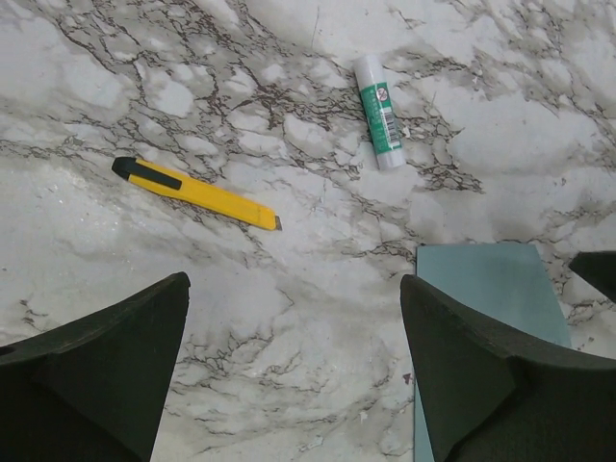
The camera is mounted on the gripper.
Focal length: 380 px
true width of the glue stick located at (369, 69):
1.8 centimetres.
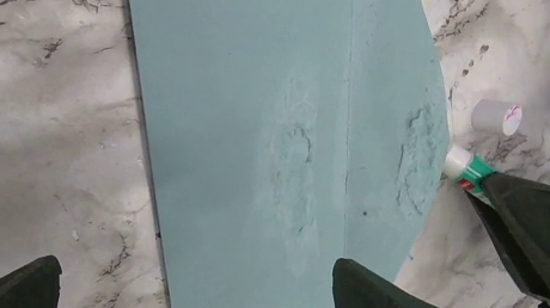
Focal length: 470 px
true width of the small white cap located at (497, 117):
1.9 centimetres.
